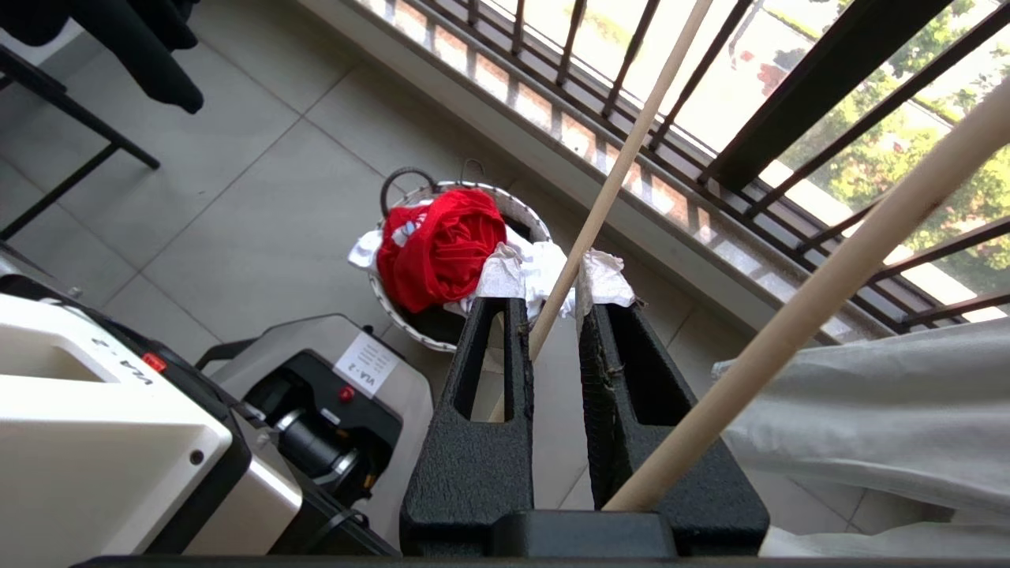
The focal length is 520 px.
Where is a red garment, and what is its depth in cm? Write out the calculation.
Position in the image: (429, 270)
Endpoints: (378, 269), (505, 229)
Size in the image = sqrt((505 - 378)^2 + (269 - 229)^2) = 133 px
Actual size: about 25.4 cm
Depth = focal length * actual size / size in the image = 520 * 25.4 / 133 = 99.3 cm
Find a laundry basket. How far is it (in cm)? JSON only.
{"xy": [432, 326], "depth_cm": 100.7}
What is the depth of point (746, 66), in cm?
87.8
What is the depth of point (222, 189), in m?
1.389
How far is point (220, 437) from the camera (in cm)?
39.0
